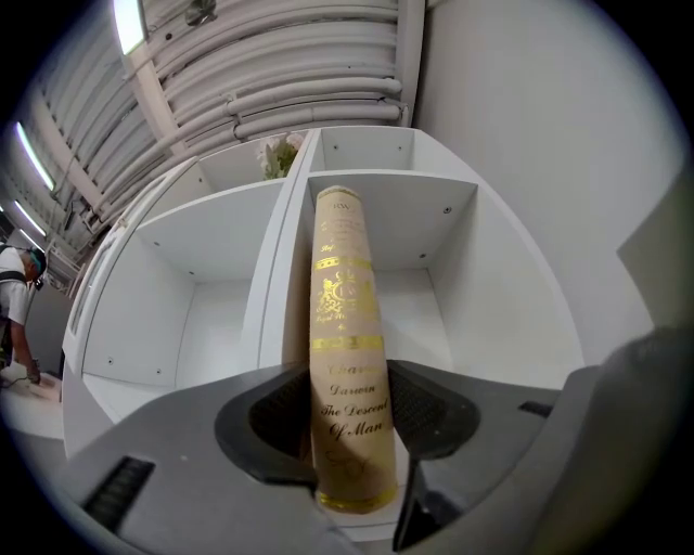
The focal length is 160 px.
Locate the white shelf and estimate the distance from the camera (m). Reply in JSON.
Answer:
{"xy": [455, 282], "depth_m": 0.300}

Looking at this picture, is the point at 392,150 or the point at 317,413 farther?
the point at 392,150

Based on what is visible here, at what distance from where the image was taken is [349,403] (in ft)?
0.236

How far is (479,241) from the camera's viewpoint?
228mm

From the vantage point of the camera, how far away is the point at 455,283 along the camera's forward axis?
30.0cm

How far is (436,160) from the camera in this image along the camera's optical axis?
31.5 cm

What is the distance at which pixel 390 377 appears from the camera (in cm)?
8.7

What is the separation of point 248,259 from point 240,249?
0.116 ft

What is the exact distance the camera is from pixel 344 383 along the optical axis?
0.077 m

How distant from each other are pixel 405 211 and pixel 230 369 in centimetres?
49.1

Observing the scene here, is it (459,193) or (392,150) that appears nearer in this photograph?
(459,193)

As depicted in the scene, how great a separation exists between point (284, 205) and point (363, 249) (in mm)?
125

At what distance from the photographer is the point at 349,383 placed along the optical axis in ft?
0.251

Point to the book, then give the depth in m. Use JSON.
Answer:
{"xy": [344, 314], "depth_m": 0.094}

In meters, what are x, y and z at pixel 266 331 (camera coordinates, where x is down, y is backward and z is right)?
(0.038, -0.106, -0.058)

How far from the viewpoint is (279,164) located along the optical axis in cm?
34.4

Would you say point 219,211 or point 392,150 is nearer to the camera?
point 219,211

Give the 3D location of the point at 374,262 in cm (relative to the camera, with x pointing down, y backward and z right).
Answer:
(-3.6, -38.8, 6.3)

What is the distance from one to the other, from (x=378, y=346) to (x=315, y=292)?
5.3cm
